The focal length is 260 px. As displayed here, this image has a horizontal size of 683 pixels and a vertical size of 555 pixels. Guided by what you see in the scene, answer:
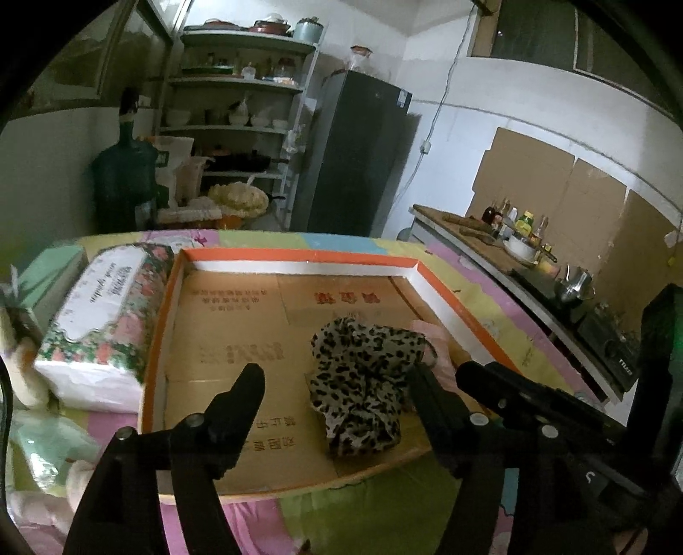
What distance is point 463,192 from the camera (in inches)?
58.49

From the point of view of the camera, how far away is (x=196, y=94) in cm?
125.3

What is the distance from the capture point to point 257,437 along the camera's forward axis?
14.0 cm

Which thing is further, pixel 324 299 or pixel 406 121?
pixel 406 121

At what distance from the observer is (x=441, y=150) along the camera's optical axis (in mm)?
1576

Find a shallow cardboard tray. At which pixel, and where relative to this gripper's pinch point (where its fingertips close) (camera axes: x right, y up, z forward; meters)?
[298,261], offset (-0.045, 0.075, 0.155)

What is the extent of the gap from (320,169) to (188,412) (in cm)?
181.2

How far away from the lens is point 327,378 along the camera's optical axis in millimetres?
161

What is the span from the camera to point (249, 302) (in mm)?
238

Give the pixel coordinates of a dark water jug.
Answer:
(124, 180)

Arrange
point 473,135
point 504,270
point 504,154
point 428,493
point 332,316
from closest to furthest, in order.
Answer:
point 428,493 → point 332,316 → point 504,270 → point 504,154 → point 473,135

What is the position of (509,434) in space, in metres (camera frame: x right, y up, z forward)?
(0.060, -0.048, 0.068)

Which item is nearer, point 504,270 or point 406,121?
point 504,270

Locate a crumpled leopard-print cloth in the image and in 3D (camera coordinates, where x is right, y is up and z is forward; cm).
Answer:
(363, 384), at (1.6, -5.7, 16.5)

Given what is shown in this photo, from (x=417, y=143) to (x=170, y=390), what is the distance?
2203mm

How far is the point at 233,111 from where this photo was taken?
1.343m

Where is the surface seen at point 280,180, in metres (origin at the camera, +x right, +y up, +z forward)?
(-0.447, 0.885, 1.803)

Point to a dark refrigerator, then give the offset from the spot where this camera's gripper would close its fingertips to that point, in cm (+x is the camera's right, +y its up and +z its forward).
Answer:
(358,154), offset (14.2, 107.6, 156.7)

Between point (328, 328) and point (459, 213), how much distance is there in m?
1.676

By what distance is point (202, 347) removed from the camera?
18.2cm

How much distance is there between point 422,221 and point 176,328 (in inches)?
45.97
